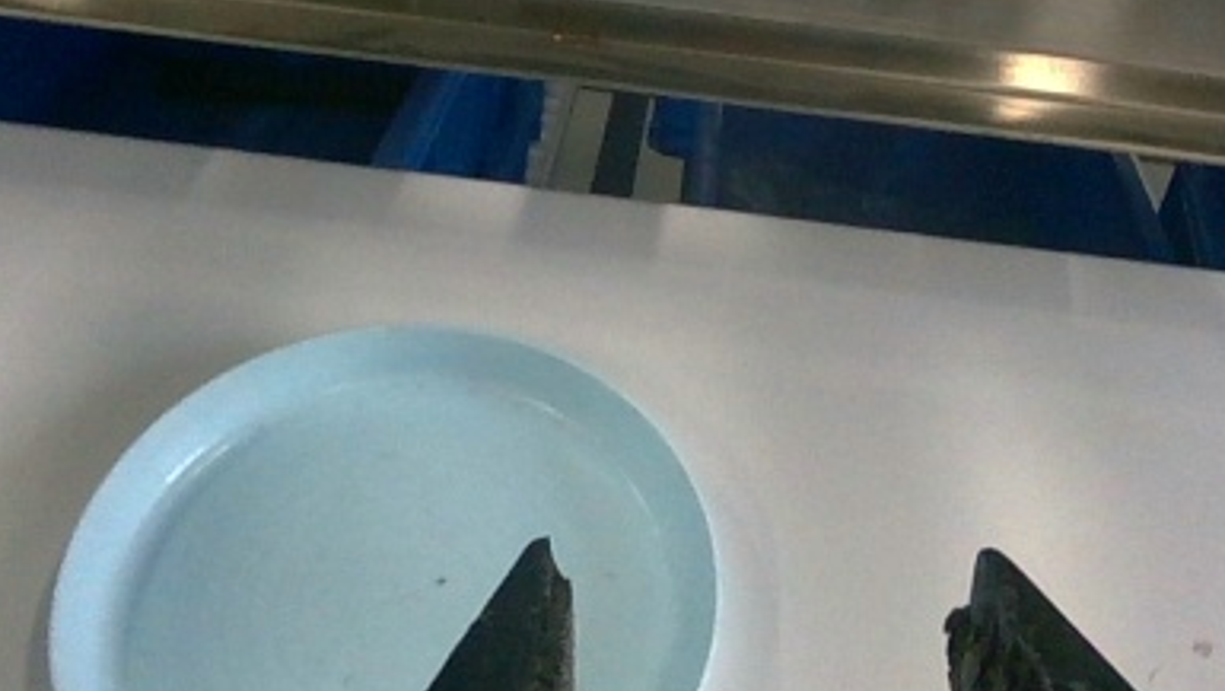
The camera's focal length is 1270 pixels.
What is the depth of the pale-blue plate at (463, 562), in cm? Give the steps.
True size: about 18.2 cm
Edge pixels: (56, 688), (694, 491)
Apparent size = sqrt((694 - 56)^2 + (688 - 491)^2) = 668 px
Depth = focal length * true size / apparent size = 1270 * 18.2 / 668 = 34.6 cm
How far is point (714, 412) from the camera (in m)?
0.432
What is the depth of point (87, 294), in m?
0.446
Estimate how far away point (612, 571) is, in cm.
38.2
